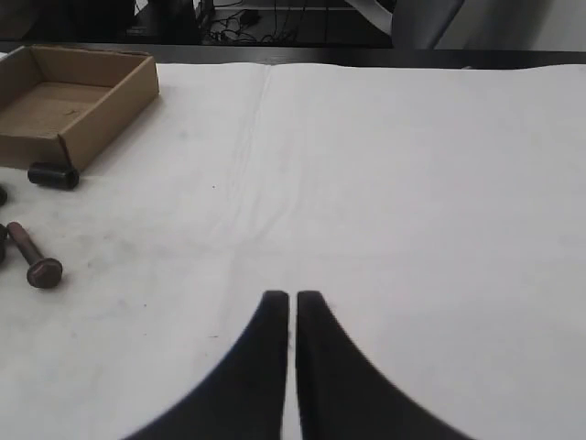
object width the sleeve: 1.9 centimetres.
